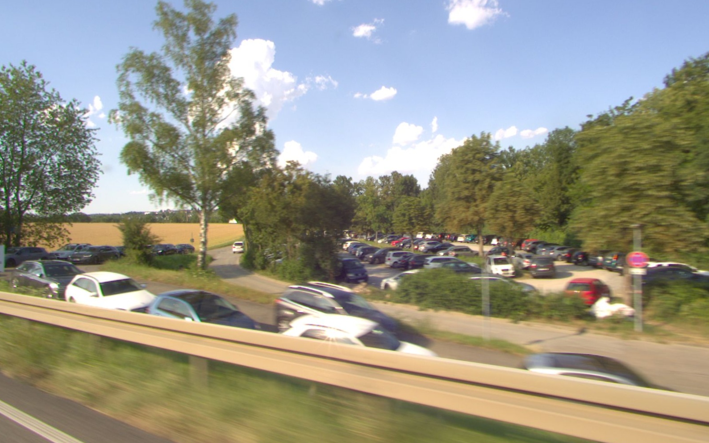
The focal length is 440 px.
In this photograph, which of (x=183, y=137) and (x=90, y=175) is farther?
(x=90, y=175)

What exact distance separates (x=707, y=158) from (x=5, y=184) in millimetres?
48815

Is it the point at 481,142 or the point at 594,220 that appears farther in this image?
the point at 481,142

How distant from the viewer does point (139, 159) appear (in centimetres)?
2281

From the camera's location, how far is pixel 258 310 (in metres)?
18.4

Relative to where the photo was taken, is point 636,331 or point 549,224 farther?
point 549,224

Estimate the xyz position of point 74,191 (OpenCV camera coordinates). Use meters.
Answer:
(-23.34, -2.39, 38.08)

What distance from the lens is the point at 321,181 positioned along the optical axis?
31.1 metres

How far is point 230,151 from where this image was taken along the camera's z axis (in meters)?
27.0

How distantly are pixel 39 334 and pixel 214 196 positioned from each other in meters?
21.0

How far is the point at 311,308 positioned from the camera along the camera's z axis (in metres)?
14.4

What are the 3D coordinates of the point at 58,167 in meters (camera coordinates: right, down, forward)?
(-23.80, -4.12, 36.78)

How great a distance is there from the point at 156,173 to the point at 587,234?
2305 centimetres

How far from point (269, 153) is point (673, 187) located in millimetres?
20442

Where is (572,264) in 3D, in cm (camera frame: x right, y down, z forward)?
(2114, 404, 4142)

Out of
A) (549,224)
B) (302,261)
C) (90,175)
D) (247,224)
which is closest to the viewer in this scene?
(302,261)

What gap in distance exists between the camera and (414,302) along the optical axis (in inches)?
935

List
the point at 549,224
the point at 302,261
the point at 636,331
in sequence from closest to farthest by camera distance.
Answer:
the point at 636,331 → the point at 302,261 → the point at 549,224

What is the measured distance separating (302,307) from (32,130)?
32687 mm

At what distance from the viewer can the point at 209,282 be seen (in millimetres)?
23450

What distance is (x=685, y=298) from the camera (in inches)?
738

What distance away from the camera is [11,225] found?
36258 millimetres

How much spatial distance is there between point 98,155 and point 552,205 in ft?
166
